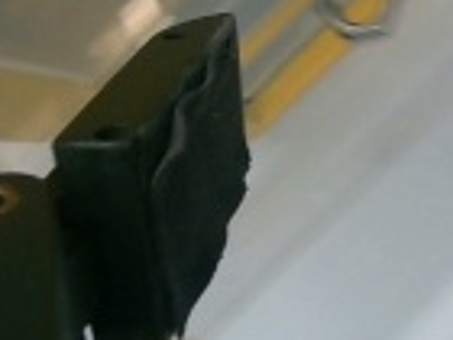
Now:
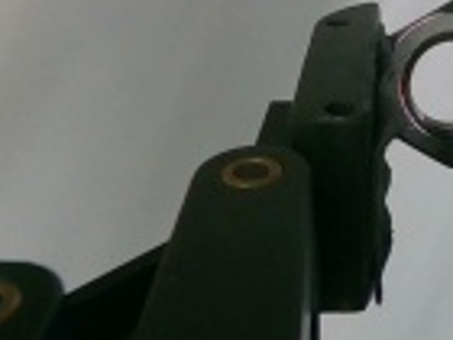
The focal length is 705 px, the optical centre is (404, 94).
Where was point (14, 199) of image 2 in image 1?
[338, 184]
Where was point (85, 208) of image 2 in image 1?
[379, 207]
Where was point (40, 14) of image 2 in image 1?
[406, 82]
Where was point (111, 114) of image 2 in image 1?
[422, 157]
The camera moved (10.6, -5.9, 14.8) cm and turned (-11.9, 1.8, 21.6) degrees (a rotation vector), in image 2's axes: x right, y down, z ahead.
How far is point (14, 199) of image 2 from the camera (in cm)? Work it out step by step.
In image 1: (338, 184)
Lens distortion: small
Corrected for the turn = (338, 184) rotated by (11.9, -1.8, -21.6) degrees = (327, 62)
Disparity in x = 327 − 14 = 313 px
Pixels from centre = 327 − 404 = -77 px
Depth = (focal length × move right − pixels from centre × move ahead) ÷ disparity = (705 × 10.6 − (-77) × 14.8) ÷ 313 = (7473 − (-1139.6)) ÷ 313 = 8612.6 ÷ 313 = 27.5 cm
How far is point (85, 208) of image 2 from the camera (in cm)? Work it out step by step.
In image 1: (379, 207)
Lens distortion: small
Corrected for the turn = (379, 207) rotated by (11.9, -1.8, -21.6) degrees = (373, 68)
Disparity in x = 373 − 85 = 288 px
Pixels from centre = 373 − 404 = -31 px
Depth = (focal length × move right − pixels from centre × move ahead) ÷ disparity = (705 × 10.6 − (-31) × 14.8) ÷ 288 = (7473 − (-458.8)) ÷ 288 = 7931.8 ÷ 288 = 27.5 cm
